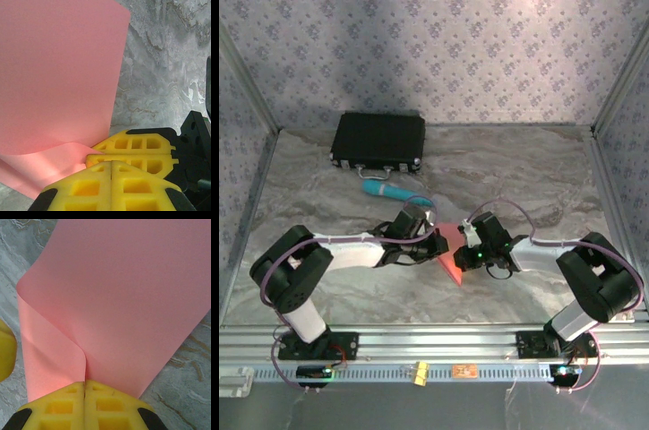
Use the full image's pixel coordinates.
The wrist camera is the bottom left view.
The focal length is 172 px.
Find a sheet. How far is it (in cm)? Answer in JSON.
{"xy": [130, 298], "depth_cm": 8.6}
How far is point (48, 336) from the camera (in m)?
0.110
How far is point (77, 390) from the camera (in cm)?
8.0
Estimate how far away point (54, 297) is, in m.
0.109
